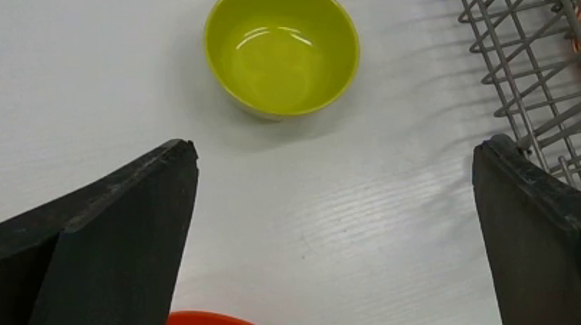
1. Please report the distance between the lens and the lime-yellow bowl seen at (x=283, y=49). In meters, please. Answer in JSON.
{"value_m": 0.452}
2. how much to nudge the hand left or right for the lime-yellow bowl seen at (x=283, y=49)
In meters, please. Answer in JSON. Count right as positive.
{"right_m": -0.054}
